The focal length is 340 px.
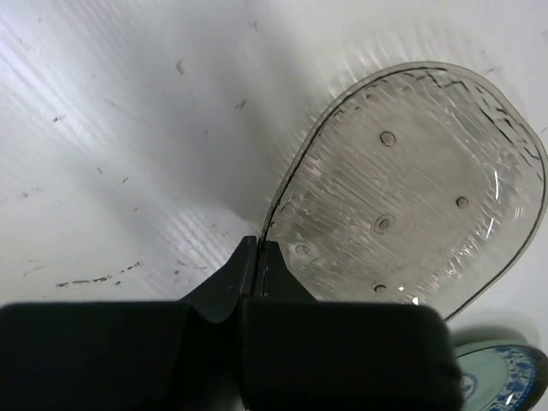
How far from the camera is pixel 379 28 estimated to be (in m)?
0.130

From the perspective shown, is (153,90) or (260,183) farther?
(260,183)

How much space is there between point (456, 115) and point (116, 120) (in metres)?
0.145

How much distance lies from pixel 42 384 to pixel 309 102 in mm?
129

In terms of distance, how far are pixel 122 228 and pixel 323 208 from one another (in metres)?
0.092

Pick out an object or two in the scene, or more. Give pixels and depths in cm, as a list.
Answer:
- pale rounded-square plate (403, 197): 16.6 cm
- blue-and-white plate (505, 377): 27.0 cm

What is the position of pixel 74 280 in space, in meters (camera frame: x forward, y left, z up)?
(0.157, 0.094, -0.034)

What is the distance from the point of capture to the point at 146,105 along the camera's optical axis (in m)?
0.127

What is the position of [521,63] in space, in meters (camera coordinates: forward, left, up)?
(0.148, -0.110, 0.064)

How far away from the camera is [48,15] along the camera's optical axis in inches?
4.26

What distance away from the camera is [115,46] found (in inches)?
4.56

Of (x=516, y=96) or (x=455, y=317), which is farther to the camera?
(x=455, y=317)

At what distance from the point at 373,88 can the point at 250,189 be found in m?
0.068

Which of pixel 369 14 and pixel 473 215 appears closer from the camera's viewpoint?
pixel 369 14

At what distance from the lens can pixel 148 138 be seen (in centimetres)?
13.3

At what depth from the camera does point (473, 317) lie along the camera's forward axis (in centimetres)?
23.2

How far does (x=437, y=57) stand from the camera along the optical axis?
0.139 m

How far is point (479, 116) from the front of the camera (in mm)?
154
